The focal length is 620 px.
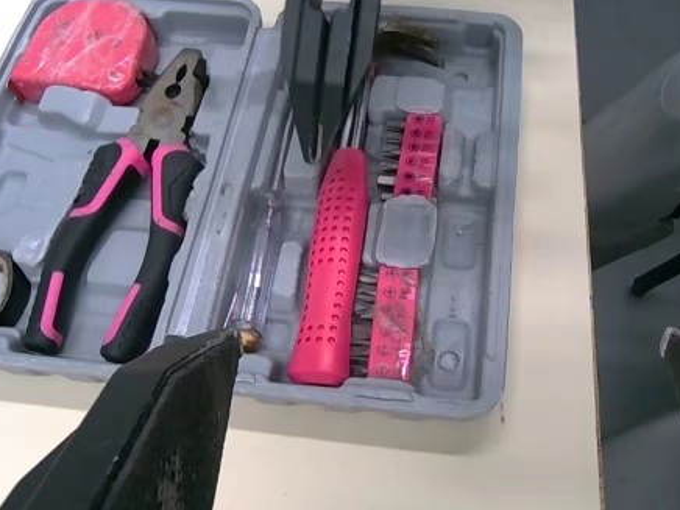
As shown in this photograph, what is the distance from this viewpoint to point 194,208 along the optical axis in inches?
10.26

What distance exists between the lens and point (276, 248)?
25.5cm

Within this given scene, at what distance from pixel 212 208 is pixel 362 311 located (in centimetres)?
7.6

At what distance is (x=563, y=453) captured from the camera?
0.217 meters

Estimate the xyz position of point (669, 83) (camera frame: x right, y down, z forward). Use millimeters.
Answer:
(213, -111, 383)

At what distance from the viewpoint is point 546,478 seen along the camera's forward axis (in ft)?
0.701

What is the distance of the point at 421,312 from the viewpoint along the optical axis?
0.784 feet

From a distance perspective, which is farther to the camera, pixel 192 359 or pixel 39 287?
pixel 39 287

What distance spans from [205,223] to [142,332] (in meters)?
0.049

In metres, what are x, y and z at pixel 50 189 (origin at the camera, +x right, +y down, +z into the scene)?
(-0.124, -0.028, 0.279)

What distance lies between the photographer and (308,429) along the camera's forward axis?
23.3 centimetres

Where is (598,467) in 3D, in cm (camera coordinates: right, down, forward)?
(9.4, 7.8, 21.3)

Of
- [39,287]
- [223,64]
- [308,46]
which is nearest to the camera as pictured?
[308,46]

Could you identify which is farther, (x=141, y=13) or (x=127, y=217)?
(x=141, y=13)

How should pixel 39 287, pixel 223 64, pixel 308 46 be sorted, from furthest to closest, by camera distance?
pixel 223 64, pixel 39 287, pixel 308 46

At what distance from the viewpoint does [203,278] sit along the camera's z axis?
0.797 feet

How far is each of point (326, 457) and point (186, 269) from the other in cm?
9.1

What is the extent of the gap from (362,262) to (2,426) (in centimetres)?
15.4

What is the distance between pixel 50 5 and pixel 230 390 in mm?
304

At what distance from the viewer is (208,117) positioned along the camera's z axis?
0.285 meters

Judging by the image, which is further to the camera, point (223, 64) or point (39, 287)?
point (223, 64)

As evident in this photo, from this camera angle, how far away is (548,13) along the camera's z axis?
1.056 feet

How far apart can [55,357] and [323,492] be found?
0.362ft
